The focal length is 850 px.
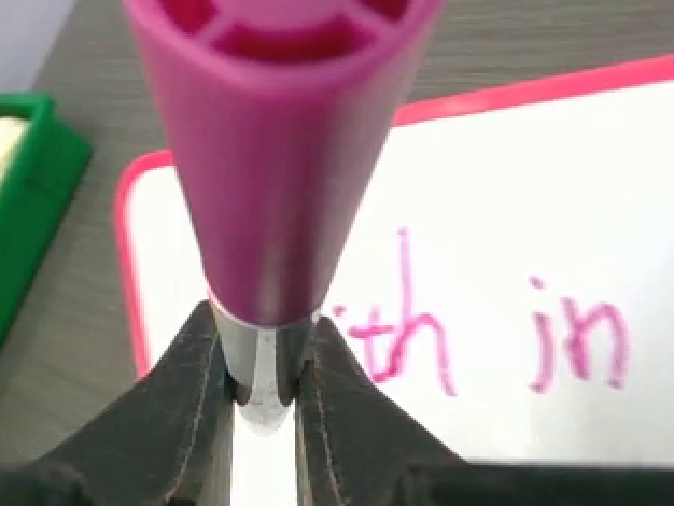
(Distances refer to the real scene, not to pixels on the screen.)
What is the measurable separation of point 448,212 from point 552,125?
0.038 metres

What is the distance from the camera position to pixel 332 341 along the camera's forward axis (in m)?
0.124

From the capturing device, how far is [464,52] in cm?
47.3

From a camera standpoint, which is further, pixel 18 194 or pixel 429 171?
pixel 18 194

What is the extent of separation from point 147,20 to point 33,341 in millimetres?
611

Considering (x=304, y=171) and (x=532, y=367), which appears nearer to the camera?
(x=304, y=171)

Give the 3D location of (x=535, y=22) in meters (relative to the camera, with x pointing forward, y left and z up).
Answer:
(0.452, -0.105, 0.123)

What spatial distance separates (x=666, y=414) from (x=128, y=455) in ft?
0.535

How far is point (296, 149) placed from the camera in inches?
1.84

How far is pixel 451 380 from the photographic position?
0.243m

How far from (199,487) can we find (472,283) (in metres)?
0.167

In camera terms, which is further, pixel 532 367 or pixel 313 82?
pixel 532 367

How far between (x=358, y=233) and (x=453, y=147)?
0.134 feet

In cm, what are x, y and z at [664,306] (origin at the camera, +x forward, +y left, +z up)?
(20.4, -7.7, -1.3)

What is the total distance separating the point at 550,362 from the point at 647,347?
0.084ft

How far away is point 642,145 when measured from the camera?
19.8cm

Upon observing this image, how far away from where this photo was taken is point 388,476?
7.7cm

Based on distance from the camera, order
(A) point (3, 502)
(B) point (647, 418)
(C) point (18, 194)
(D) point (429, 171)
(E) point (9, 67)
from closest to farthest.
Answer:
(A) point (3, 502), (B) point (647, 418), (D) point (429, 171), (C) point (18, 194), (E) point (9, 67)

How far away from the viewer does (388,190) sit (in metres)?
0.243

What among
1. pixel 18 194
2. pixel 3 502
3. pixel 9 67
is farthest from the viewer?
pixel 9 67

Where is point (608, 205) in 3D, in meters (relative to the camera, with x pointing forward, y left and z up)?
(0.206, -0.065, 0.011)

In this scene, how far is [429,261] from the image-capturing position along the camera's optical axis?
0.786 ft

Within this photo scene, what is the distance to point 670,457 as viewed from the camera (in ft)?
0.691
